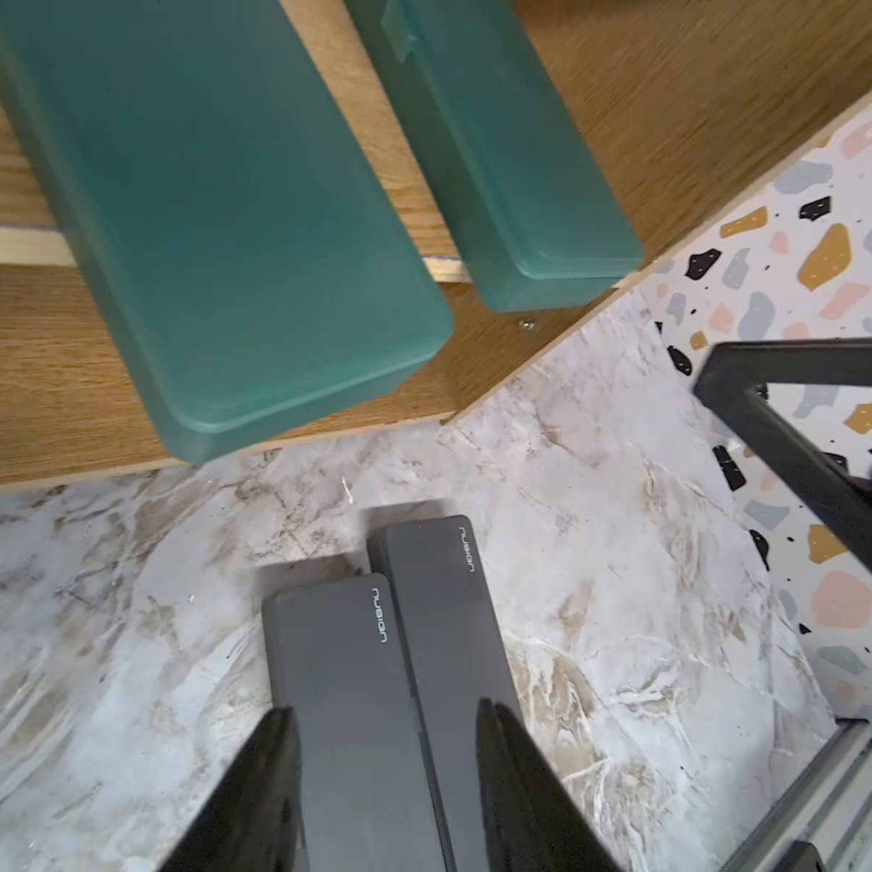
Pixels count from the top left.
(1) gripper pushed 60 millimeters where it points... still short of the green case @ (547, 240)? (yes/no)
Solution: Yes
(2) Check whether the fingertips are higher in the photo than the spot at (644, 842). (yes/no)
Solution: Yes
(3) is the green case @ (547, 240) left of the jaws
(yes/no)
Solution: No
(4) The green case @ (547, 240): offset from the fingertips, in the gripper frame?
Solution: Right 50 millimeters, up 74 millimeters and forward 106 millimeters
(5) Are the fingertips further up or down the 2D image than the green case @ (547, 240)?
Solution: Down
